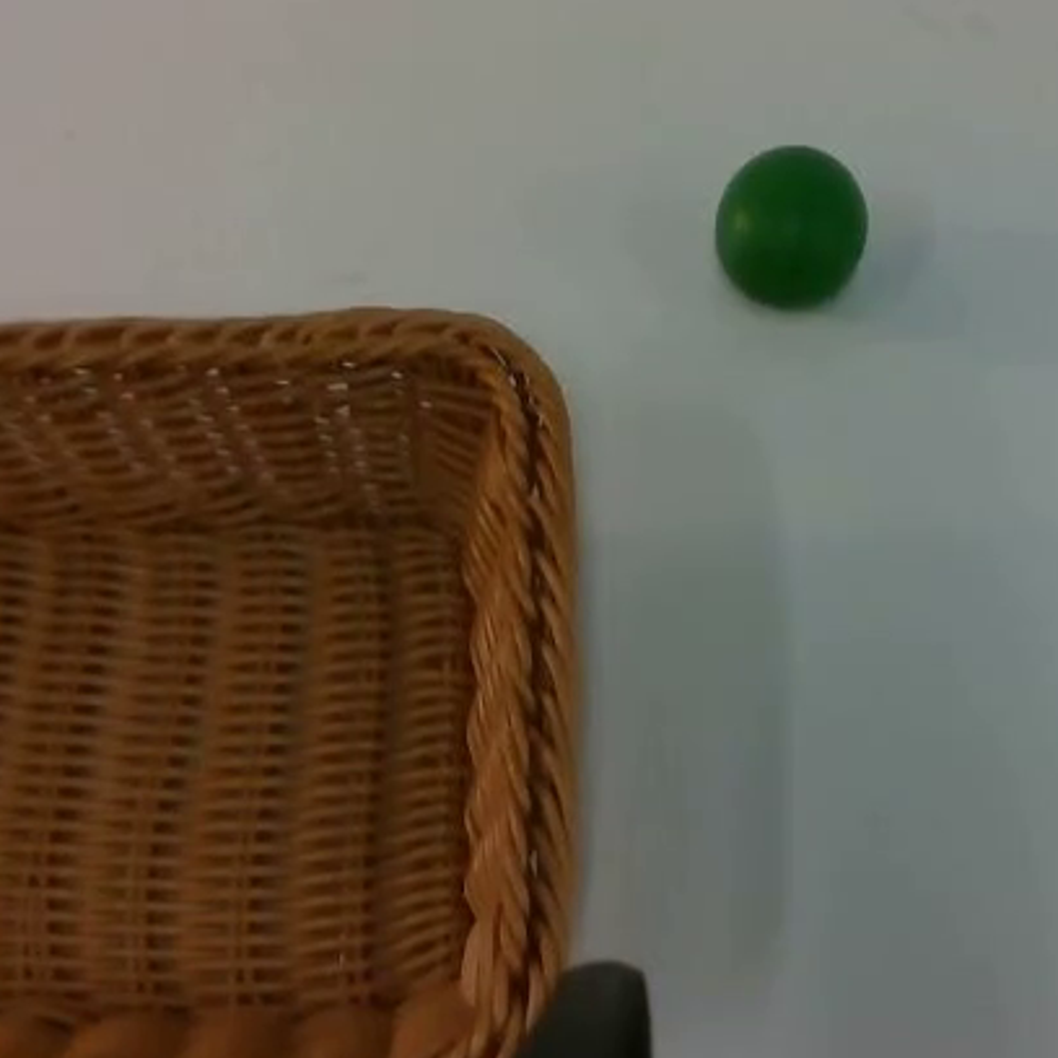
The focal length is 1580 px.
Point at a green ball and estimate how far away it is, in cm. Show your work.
Pixel: (789, 237)
Edges: (792, 146), (792, 307)
Size in the image = 307 - 146 = 161 px
Physical size ≈ 4.3 cm
Distance = focal length · physical size / size in the image = 1580 · 4.3 / 161 = 42.2 cm
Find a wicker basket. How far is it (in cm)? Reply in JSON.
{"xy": [237, 574], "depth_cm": 41.8}
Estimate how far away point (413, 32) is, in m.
0.510
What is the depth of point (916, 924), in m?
0.390
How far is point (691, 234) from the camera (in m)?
0.476
